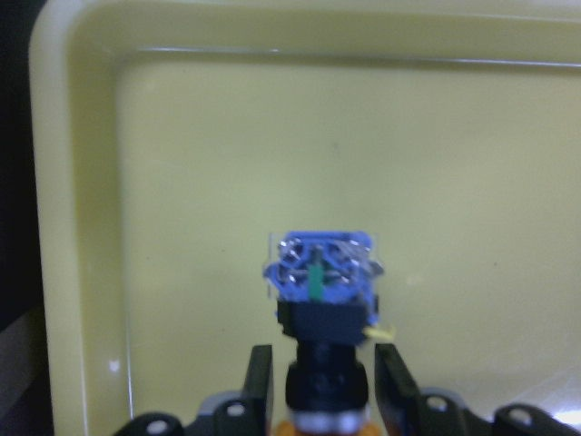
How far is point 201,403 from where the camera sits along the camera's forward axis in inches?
8.35

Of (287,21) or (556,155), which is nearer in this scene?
(287,21)

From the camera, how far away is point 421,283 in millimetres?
215

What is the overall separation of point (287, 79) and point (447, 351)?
6.32 inches

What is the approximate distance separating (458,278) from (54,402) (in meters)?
0.195

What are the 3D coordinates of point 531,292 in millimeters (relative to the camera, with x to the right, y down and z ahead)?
(125, 39, 221)

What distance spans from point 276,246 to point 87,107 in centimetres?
10.1

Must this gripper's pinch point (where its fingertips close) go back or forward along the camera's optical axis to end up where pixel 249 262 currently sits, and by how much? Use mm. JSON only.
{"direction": "forward", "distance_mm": 45}

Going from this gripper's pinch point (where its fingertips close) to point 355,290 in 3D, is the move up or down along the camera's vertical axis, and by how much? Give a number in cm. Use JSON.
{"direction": "up", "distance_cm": 3.2}

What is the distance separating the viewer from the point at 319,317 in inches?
5.71

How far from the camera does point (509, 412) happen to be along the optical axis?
105mm

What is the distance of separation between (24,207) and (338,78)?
0.506 feet

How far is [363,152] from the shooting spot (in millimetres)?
203

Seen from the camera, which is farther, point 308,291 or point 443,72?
point 443,72

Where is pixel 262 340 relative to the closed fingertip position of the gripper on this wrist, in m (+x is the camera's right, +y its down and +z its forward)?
(-0.026, 0.003, 0.050)

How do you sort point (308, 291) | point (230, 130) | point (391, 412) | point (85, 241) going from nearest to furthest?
1. point (391, 412)
2. point (308, 291)
3. point (85, 241)
4. point (230, 130)

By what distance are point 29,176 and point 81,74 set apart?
0.191 feet

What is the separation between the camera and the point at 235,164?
19.8 centimetres

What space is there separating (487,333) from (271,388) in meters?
0.133

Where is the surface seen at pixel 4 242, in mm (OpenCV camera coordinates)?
(-122, 10, 177)

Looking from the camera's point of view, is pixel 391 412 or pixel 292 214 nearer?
pixel 391 412

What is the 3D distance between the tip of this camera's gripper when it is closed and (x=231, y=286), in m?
0.066

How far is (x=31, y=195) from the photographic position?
0.192 m

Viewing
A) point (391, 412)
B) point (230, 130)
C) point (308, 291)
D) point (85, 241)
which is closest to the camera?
point (391, 412)

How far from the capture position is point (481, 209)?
21.3 centimetres

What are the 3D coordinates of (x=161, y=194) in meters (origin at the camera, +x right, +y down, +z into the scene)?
(-0.061, -0.011, 0.197)

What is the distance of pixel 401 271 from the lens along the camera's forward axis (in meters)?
0.214
